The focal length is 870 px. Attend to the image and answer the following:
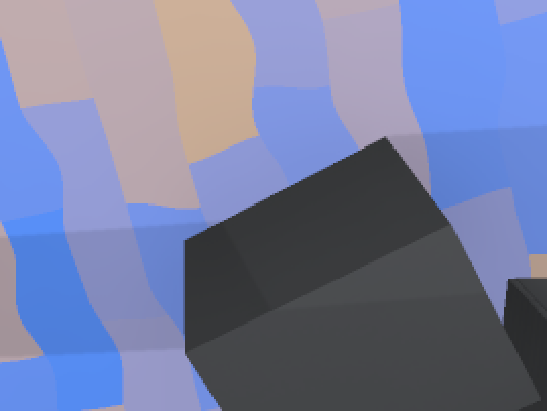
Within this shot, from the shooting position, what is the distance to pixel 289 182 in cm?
12.4

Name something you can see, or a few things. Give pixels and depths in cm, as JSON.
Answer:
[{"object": "block", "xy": [346, 326], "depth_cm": 9.8}]

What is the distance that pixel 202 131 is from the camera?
12.0 cm

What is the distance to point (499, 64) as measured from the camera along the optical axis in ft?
0.395

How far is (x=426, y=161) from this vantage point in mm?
125

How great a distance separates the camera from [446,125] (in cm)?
12.3

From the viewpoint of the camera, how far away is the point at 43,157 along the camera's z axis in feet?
0.390

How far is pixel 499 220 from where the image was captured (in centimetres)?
12.9

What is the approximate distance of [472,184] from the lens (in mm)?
126
